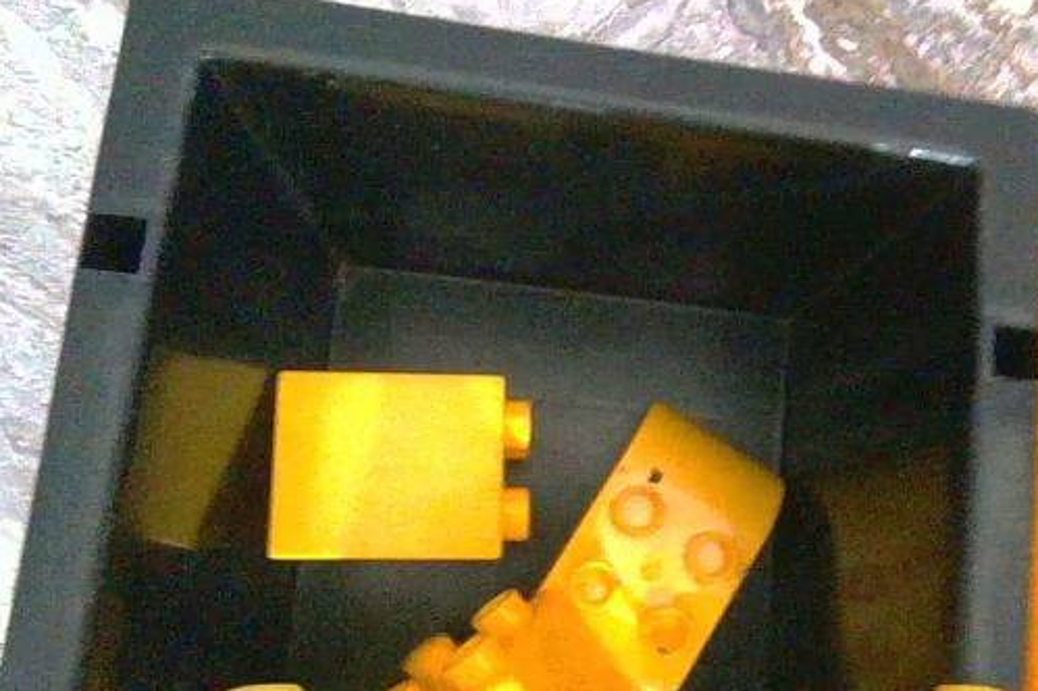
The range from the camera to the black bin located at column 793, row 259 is 0.14 m.
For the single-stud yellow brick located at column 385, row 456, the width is 0.04 m.
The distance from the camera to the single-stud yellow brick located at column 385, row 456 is 0.14 m.
